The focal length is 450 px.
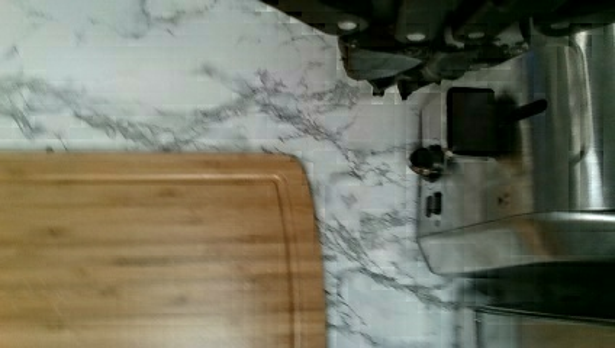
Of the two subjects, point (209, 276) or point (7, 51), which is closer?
point (209, 276)

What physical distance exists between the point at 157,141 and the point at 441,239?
0.235 meters

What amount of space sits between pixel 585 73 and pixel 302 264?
0.221 meters

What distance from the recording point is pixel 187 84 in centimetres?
38.1

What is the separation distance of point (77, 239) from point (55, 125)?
10.0cm

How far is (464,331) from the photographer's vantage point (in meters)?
0.320

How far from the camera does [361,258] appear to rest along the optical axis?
14.34 inches

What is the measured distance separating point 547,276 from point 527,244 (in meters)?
0.180

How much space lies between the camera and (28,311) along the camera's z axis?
1.015 feet

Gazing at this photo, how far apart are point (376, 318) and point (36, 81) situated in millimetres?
335

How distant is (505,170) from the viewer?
235mm

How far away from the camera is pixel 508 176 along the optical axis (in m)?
0.233

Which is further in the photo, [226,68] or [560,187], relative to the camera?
[226,68]

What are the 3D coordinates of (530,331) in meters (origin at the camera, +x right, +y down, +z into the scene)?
(0.124, 0.093, 0.258)

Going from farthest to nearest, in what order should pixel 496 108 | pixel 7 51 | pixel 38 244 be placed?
pixel 7 51, pixel 38 244, pixel 496 108

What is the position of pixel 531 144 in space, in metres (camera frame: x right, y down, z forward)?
(0.108, -0.013, 0.223)

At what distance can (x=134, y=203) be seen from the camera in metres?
0.334

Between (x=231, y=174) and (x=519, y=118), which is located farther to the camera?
(x=231, y=174)

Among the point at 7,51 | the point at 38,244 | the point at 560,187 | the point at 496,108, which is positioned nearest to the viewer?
the point at 560,187

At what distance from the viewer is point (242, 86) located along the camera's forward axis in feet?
1.265

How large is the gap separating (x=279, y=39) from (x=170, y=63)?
0.316 ft

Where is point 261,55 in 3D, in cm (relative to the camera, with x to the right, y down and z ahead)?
(-4.6, -10.0, 39.4)

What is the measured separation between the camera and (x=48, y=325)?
12.16 inches
